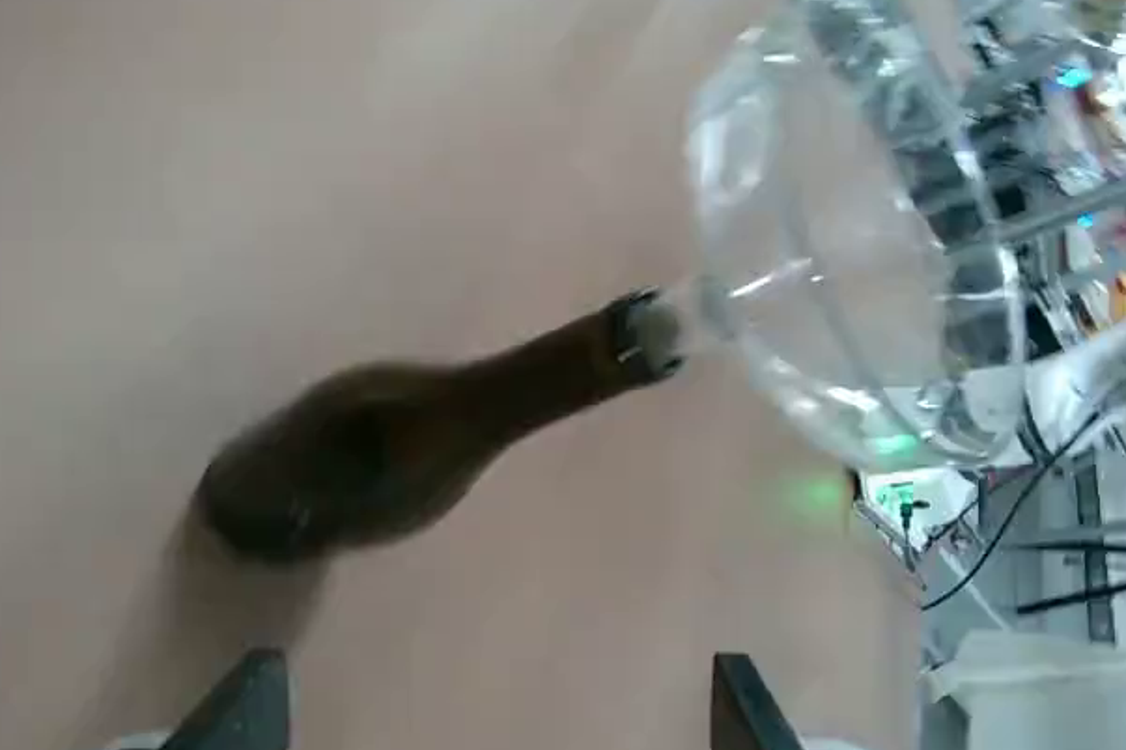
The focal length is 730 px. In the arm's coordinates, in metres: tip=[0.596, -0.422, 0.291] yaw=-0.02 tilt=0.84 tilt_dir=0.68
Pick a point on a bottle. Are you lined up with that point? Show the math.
Bottle: at (363, 461)
Going straight down, the gripper lands at: (160, 692)
Error right in the image ~ 0.027 m
Error up in the image ~ 0.089 m
Image right, in the arm's axes = (cos(yaw), sin(yaw)) = (cos(-0.02), sin(-0.02)) = (1.000, -0.020)
Image up, in the arm's axes = (-sin(yaw), cos(yaw)) = (0.020, 1.000)
Move = error right * image right + error up * image up = 0.027 * (1.000, -0.020) + 0.089 * (0.020, 1.000) = (0.029, 0.088) m
New position = tip + move = (0.596, -0.422) + (0.029, 0.088) = (0.625, -0.334) m
Length of the move = sqrt(0.029**2 + 0.088**2) = 0.093 m
Lined up (within 0.02 m)? 0.093 >= 0.02, so no
